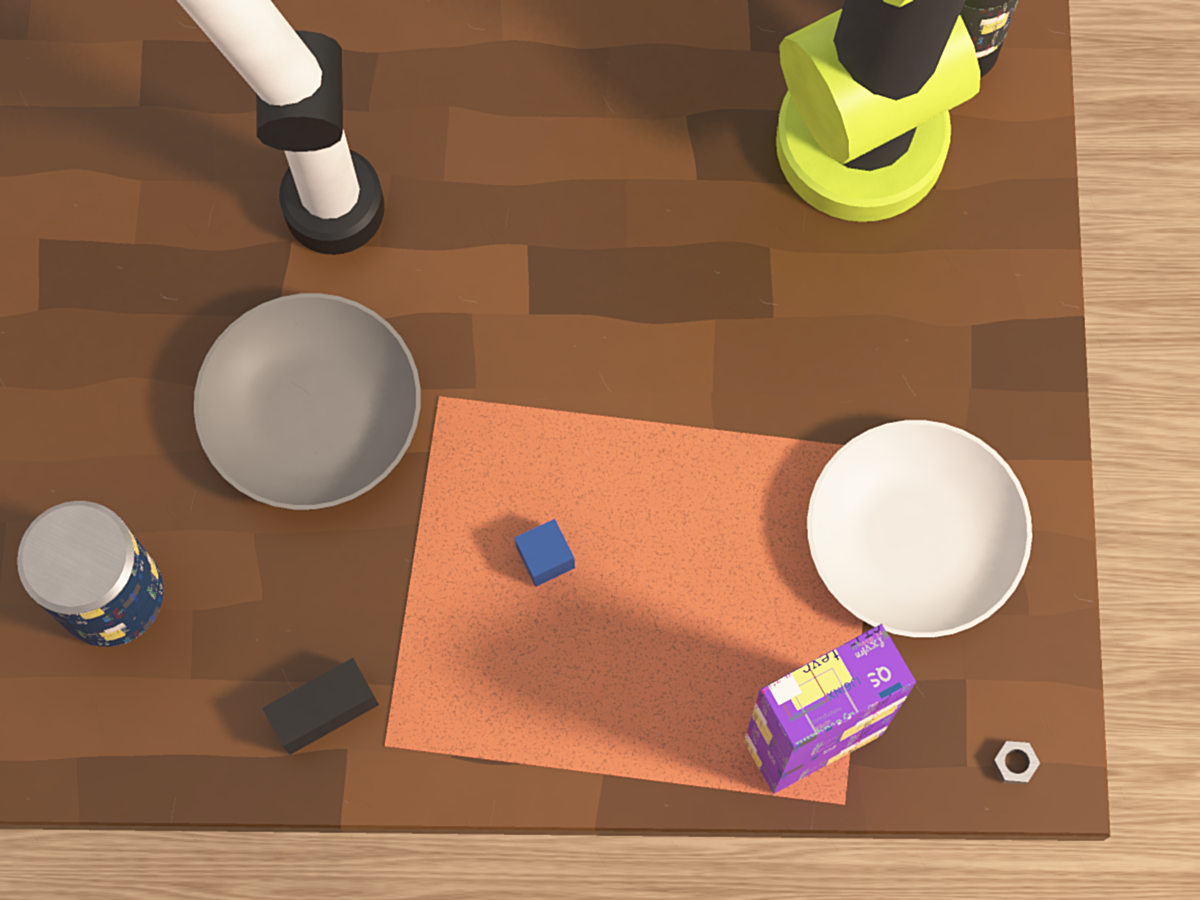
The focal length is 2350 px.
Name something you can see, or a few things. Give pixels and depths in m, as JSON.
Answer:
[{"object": "block", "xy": [320, 706], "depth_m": 1.533}, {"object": "can", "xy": [90, 573], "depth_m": 1.482}]

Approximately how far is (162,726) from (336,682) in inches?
4.97

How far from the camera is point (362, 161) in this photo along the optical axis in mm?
1642

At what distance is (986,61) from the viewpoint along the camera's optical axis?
1669 mm

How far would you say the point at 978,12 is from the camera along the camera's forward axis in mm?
1588

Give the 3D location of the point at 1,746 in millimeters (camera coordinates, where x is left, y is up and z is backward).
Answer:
(398, -197, -1562)

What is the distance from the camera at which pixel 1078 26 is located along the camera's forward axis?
2643 mm

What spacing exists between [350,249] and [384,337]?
0.078 m

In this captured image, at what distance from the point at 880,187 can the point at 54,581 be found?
0.620 meters

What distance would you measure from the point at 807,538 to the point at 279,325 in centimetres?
39.3

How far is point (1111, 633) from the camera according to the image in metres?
2.446

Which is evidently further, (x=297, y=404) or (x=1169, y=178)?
(x=1169, y=178)

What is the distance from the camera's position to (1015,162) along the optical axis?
5.498 ft

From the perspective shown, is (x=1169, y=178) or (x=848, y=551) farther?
(x=1169, y=178)

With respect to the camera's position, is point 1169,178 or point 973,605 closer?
point 973,605

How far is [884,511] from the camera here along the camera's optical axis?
5.241ft

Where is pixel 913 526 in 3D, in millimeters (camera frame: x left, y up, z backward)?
(-213, -52, -1594)

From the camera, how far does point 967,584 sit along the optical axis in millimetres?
1580
